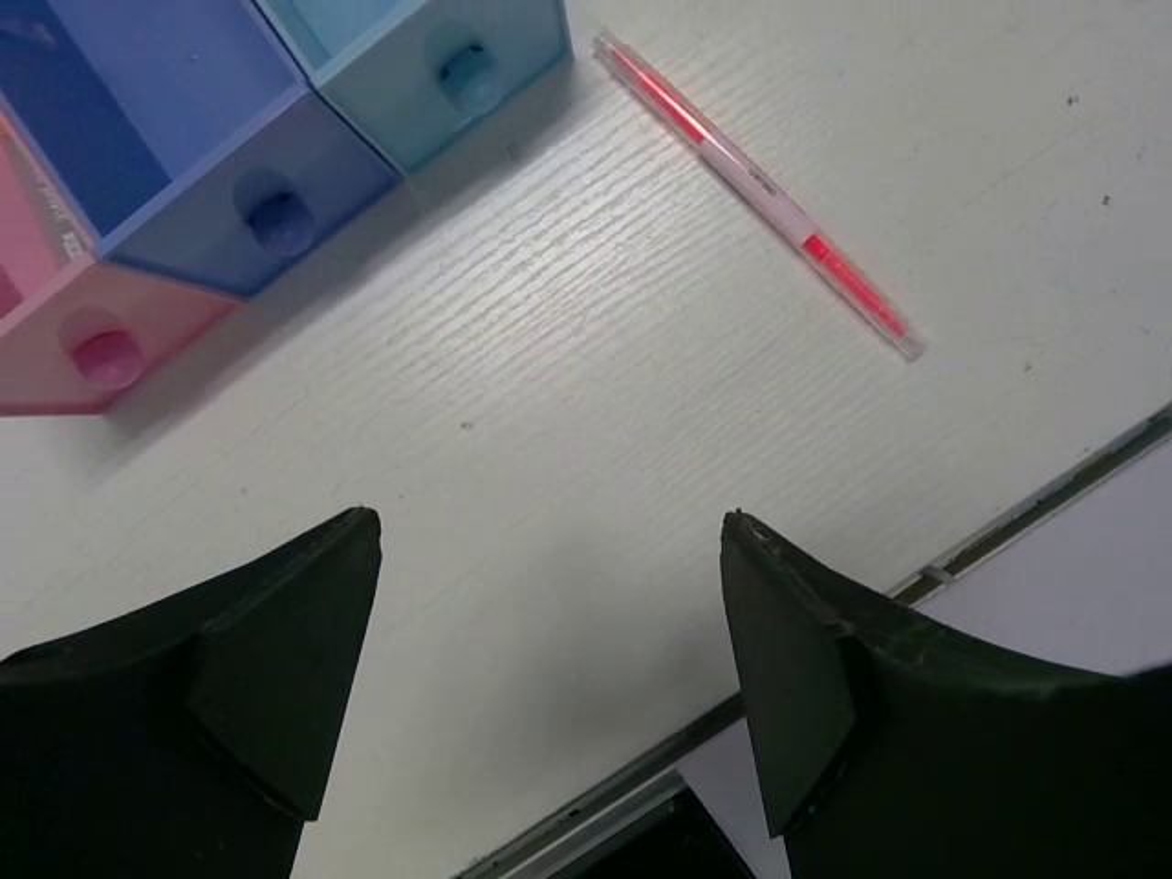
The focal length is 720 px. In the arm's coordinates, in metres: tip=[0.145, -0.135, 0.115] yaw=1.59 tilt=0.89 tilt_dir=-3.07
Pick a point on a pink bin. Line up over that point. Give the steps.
Pink bin: at (86, 325)
Going straight down, the gripper lands at: (579, 493)
Offset right in the picture ≈ -0.147 m
Offset up in the picture ≈ 0.054 m
Picture right, in the arm's axes = (cos(yaw), sin(yaw)) = (cos(1.59), sin(1.59)) = (-0.019, 1.000)
Picture up, in the arm's axes = (-sin(yaw), cos(yaw)) = (-1.000, -0.019)
Move = offset right × picture right + offset up × picture up = -0.147 × (-0.019, 1.000) + 0.054 × (-1.000, -0.019) = (-0.051, -0.148) m
New position = tip + move = (0.145, -0.135) + (-0.051, -0.148) = (0.094, -0.283) m
Length of the move = √((-0.051)² + (-0.148)²) = 0.157 m
Already lined up (within 0.02 m)? 0.157 ≥ 0.02, so no
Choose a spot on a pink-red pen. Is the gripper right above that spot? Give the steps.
Pink-red pen: at (636, 74)
Going straight down, the gripper lands at: (579, 493)
Offset right in the picture ≈ 0.020 m
Offset up in the picture ≈ 0.146 m
Picture right, in the arm's axes = (cos(yaw), sin(yaw)) = (cos(1.59), sin(1.59)) = (-0.019, 1.000)
Picture up, in the arm's axes = (-sin(yaw), cos(yaw)) = (-1.000, -0.019)
Move = offset right × picture right + offset up × picture up = 0.020 × (-0.019, 1.000) + 0.146 × (-1.000, -0.019) = (-0.146, 0.017) m
New position = tip + move = (0.145, -0.135) + (-0.146, 0.017) = (-0.001, -0.118) m
Length of the move = √((-0.146)² + 0.017²) = 0.147 m
Lined up (within 0.02 m)? 0.147 ≥ 0.02, so no
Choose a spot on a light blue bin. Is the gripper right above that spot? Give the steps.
Light blue bin: at (416, 72)
Going straight down, the gripper lands at: (579, 493)
Offset right in the picture ≈ -0.044 m
Offset up in the picture ≈ 0.125 m
Picture right, in the arm's axes = (cos(yaw), sin(yaw)) = (cos(1.59), sin(1.59)) = (-0.019, 1.000)
Picture up, in the arm's axes = (-sin(yaw), cos(yaw)) = (-1.000, -0.019)
Move = offset right × picture right + offset up × picture up = -0.044 × (-0.019, 1.000) + 0.125 × (-1.000, -0.019) = (-0.124, -0.046) m
New position = tip + move = (0.145, -0.135) + (-0.124, -0.046) = (0.021, -0.181) m
Length of the move = √((-0.124)² + (-0.046)²) = 0.132 m
Lined up (within 0.02 m)? 0.132 ≥ 0.02, so no
